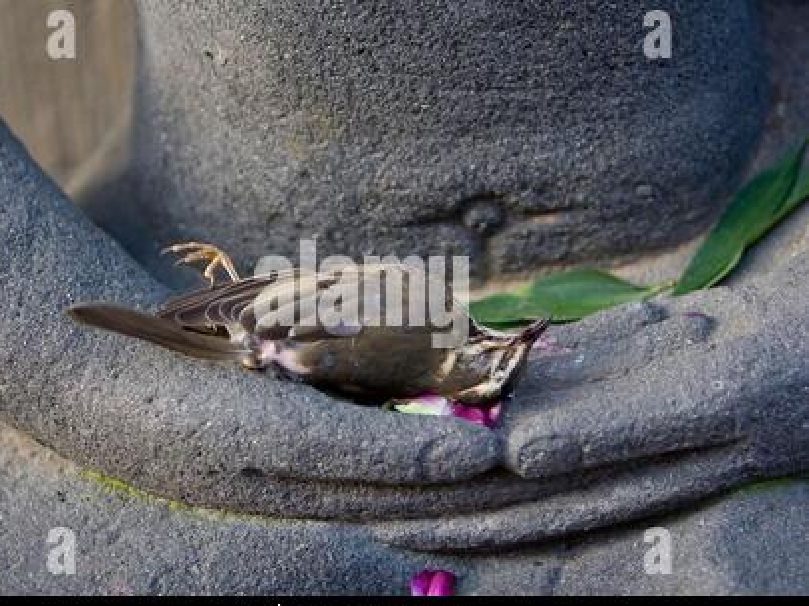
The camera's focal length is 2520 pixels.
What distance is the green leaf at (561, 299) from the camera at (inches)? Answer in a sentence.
The depth of the green leaf at (561, 299) is 31.9 in.
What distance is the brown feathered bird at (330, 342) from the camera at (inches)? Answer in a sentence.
The depth of the brown feathered bird at (330, 342) is 28.4 in.
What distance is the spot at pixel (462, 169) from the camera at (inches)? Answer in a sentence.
The depth of the spot at pixel (462, 169) is 31.6 in.
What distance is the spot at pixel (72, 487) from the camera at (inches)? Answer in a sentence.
The depth of the spot at pixel (72, 487) is 29.5 in.
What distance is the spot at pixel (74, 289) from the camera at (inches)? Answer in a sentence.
The depth of the spot at pixel (74, 289) is 29.6 in.
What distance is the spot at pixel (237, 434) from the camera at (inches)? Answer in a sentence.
The depth of the spot at pixel (237, 434) is 28.3 in.
